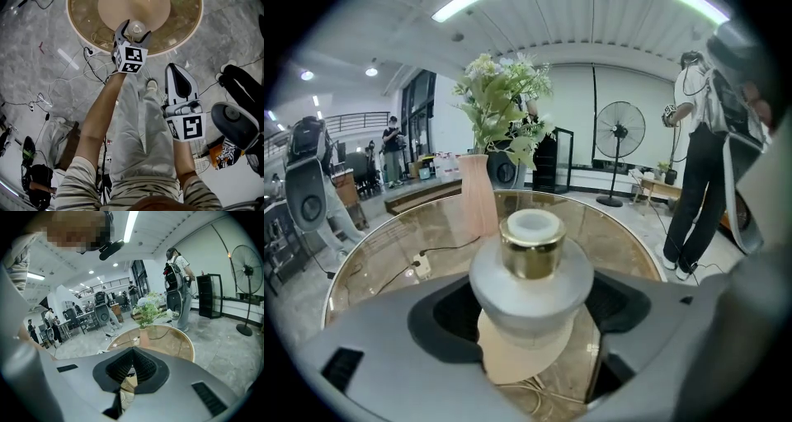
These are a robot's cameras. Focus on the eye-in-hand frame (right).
The estimated depth of the point at x=455, y=129 from the camera is 253 cm.
From the lens, the point at x=434, y=116 is about 253 cm away.
The scene depth at the point at x=565, y=179 is 220 cm.
Of the point at x=591, y=138 and the point at x=437, y=138, the one nearer the lens is the point at x=591, y=138.
Seen from the camera, the point at x=522, y=200 lies at a depth of 46 cm.
The point at x=576, y=109 lies at roughly 184 cm from the camera.
